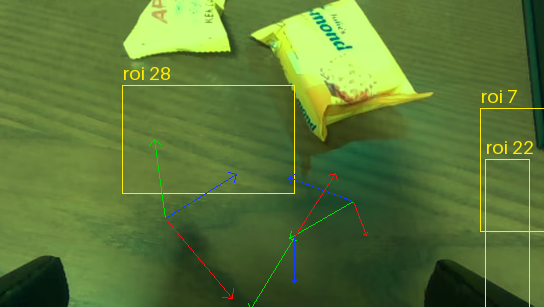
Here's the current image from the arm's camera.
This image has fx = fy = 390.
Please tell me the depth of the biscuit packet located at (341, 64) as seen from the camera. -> 7.5 inches
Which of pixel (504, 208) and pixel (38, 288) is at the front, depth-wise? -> pixel (38, 288)
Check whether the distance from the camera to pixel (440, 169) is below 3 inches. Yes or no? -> no
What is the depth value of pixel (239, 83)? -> 8.3 inches
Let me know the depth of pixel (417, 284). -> 7.0 inches
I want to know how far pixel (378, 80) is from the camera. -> 7.6 inches
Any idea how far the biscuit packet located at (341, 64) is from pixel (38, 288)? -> 6.1 inches
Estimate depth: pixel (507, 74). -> 9.1 inches
